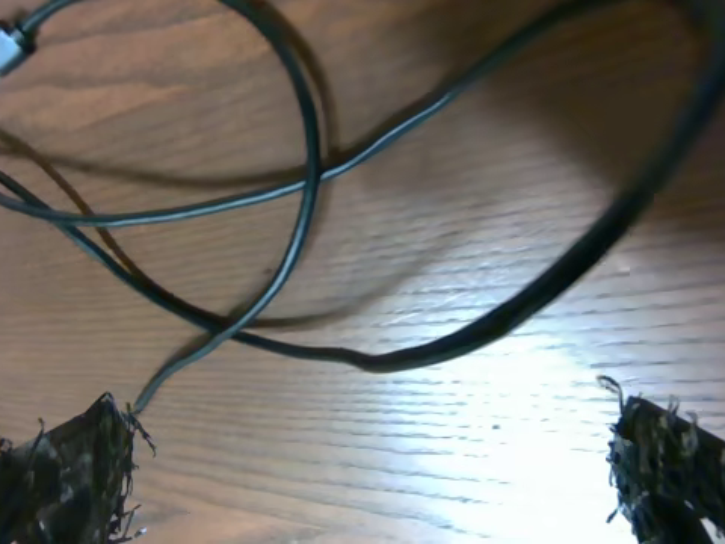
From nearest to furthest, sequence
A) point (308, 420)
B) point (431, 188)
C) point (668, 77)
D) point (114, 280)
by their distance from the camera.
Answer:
point (668, 77), point (431, 188), point (308, 420), point (114, 280)

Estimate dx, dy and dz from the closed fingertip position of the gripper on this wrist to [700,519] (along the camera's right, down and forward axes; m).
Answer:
(0.047, -0.001, -0.029)

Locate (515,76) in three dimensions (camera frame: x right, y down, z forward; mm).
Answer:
(41, -53, 132)

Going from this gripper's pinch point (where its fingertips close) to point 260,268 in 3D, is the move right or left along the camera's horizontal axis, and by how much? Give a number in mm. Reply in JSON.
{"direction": "left", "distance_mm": 37}

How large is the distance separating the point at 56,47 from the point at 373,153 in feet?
0.463

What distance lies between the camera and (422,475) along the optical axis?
0.176 m

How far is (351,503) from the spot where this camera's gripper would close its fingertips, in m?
0.112

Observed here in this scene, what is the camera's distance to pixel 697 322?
130 millimetres

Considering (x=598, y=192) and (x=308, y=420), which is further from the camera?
(x=308, y=420)

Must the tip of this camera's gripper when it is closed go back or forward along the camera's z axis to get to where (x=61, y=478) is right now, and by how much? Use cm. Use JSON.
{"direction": "back", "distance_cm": 1.8}

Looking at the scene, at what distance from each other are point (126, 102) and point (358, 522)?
0.609 ft

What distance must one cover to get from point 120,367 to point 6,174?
0.337ft

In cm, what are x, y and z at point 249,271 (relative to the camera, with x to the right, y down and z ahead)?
(-4.2, 0.0, 18.2)

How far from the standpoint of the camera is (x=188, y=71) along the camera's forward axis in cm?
17.1

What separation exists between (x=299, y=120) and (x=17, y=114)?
14.0cm

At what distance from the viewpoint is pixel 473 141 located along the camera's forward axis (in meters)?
0.140

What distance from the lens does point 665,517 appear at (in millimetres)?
75

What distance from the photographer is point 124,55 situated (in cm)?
17.9

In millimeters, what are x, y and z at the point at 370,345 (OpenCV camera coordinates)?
(3, 25, 170)

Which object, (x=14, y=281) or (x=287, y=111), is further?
(x=14, y=281)

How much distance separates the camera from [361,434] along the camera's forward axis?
18.1 cm

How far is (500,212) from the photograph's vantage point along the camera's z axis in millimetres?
142

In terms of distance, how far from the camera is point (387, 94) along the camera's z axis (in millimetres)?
146

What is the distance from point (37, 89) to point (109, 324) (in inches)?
4.07

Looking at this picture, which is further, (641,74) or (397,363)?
(397,363)

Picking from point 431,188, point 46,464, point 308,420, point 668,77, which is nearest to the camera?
point 46,464

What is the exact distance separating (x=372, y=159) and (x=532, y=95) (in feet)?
0.162
